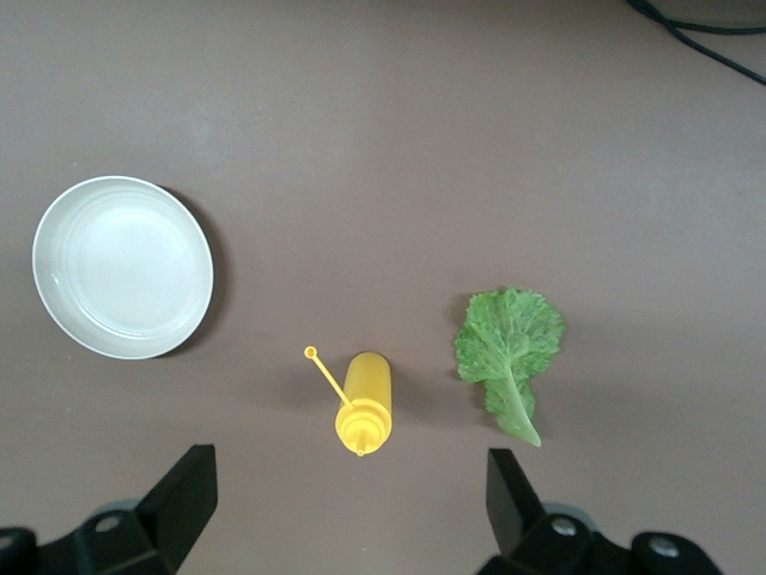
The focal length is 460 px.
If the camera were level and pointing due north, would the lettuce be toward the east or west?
East

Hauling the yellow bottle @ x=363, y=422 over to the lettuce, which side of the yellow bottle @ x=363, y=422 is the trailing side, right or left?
Left

